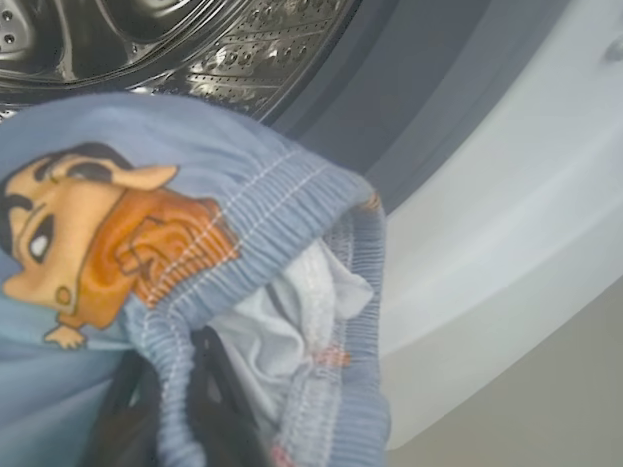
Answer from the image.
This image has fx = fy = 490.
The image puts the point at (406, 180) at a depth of 7.2 inches.
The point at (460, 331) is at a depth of 10.7 inches.
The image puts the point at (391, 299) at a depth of 9.8 inches.
